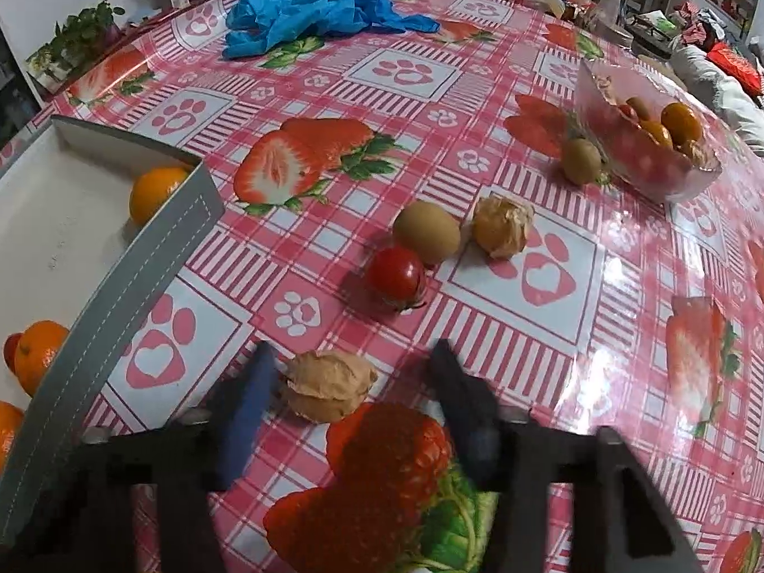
(1) To reach the tomato seen at [395, 274], which is stationary, would the blue cloth seen at [270, 14] move closer to the camera or farther from the camera?
Solution: closer
(2) In the picture, would the blue cloth seen at [270, 14] be moved right or left to get to the tomato seen at [395, 274]?
Solution: right
(3) Down or up: in the picture, where is the tomato seen at [395, 274] compared with the blue cloth seen at [270, 14]?
Solution: down
(4) Check this for me: is the tomato seen at [395, 274] wider than 0.9 cm? Return a boolean.
Solution: true
